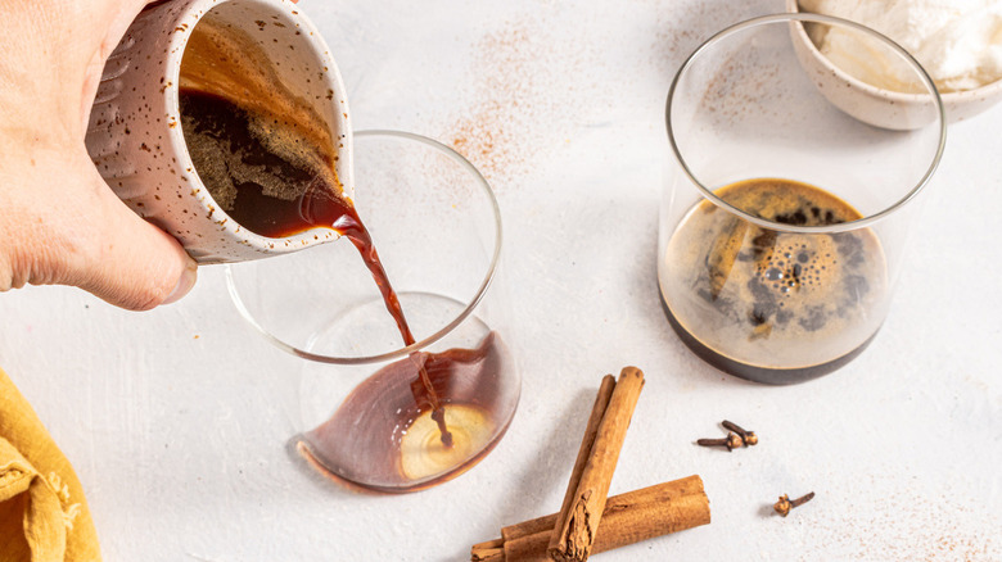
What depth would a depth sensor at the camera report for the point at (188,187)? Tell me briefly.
The depth is 34.9 cm.
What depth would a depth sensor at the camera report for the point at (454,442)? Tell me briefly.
The depth is 45.4 cm.
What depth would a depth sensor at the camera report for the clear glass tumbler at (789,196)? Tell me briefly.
The depth is 48.3 cm.
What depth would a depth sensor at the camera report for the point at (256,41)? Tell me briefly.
The depth is 38.7 cm.
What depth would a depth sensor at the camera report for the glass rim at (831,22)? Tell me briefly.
The depth is 44.2 cm.
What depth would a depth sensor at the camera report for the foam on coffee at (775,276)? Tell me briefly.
The depth is 45.9 cm.
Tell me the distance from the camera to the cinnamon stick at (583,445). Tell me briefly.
45.5 cm, roughly.
